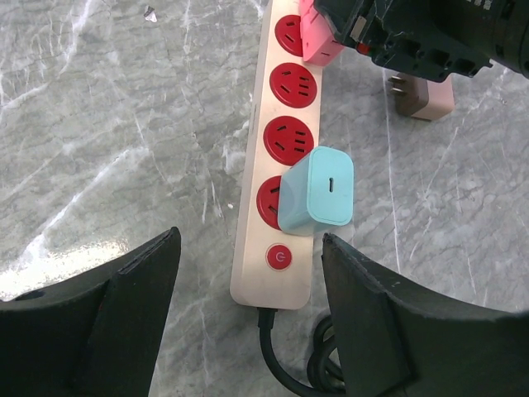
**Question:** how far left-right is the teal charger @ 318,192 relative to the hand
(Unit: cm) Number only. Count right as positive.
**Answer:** +3.4

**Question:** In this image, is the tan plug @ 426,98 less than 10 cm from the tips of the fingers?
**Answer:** no

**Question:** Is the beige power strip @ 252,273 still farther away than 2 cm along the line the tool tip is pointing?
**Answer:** no

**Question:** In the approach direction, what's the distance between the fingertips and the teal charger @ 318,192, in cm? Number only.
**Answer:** 2.8

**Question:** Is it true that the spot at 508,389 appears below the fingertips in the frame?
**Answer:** yes

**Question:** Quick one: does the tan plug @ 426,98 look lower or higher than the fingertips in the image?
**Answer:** higher

